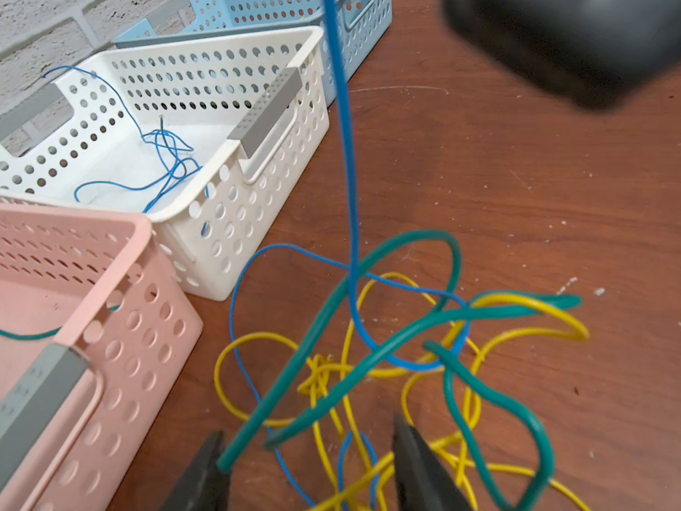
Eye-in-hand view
the white basket at (253,207) L/R of the jaws: left
the white basket at (253,207) forward separation from fingertips along the approach axis (inches): 6.4
